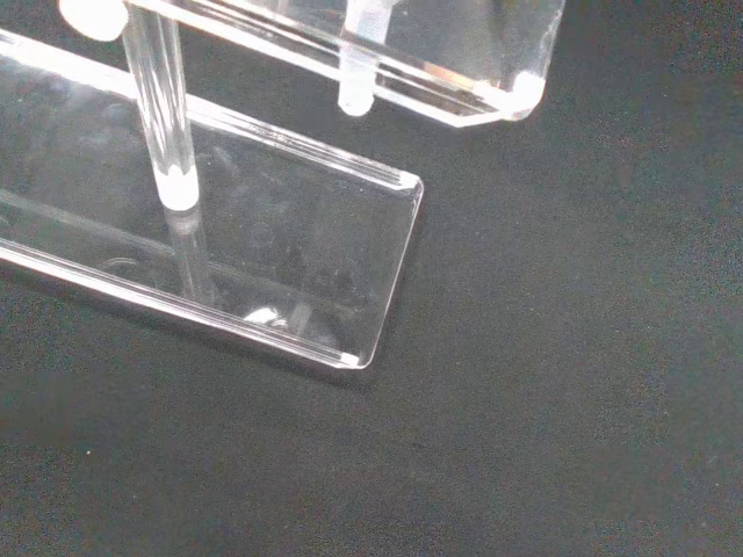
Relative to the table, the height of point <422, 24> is 0.175 metres.
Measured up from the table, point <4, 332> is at 0.000 metres.
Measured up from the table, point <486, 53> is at 0.175 metres.
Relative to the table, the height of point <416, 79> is 0.173 metres.
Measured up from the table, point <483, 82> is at 0.174 metres.
